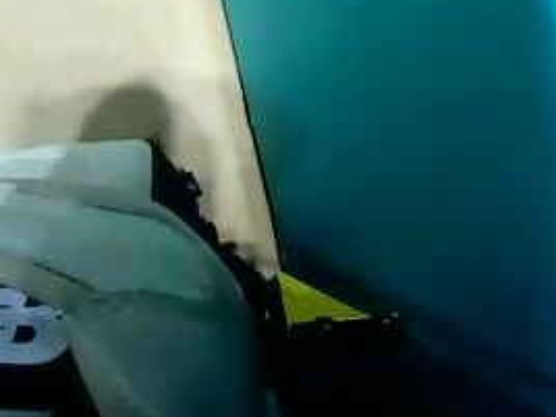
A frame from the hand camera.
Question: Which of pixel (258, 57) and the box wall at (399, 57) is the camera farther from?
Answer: pixel (258, 57)

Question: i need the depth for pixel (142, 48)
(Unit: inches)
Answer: 5.8in

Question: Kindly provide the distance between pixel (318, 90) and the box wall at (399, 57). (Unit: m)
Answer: 0.036m

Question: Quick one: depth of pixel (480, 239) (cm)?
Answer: 6.7cm

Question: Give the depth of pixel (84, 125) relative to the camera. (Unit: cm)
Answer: 14.4cm

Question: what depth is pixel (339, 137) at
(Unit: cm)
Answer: 10.4cm

